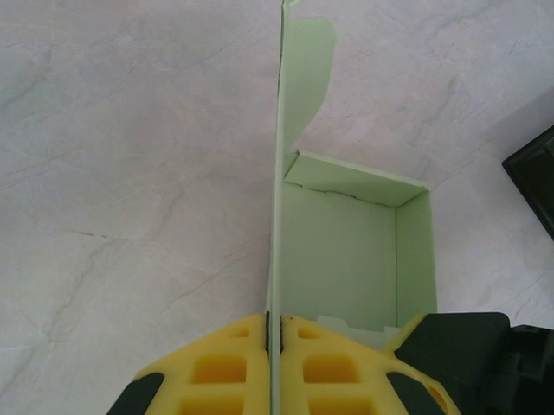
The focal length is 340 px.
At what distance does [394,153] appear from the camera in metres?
0.295

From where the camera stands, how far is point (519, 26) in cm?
36.5

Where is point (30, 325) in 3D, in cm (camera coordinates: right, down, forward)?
(-15.0, 7.3, 20.9)

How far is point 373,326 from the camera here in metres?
0.241

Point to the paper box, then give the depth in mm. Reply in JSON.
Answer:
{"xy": [351, 259], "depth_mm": 254}

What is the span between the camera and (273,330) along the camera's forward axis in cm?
7.9

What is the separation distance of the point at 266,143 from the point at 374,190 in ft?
0.303

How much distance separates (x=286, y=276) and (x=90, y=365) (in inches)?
5.40

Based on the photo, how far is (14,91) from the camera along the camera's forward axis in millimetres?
236

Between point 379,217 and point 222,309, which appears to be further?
point 379,217

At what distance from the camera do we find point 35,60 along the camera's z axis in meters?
0.244

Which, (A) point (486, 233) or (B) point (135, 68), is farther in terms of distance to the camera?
(A) point (486, 233)

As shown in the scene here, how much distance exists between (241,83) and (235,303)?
173 mm

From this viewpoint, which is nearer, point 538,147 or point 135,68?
point 135,68

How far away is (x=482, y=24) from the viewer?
1.160 feet

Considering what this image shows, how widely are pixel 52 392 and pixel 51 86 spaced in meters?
0.205

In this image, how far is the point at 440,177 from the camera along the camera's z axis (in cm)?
30.0

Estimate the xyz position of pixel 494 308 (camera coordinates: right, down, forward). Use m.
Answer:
(0.188, 0.084, 0.284)
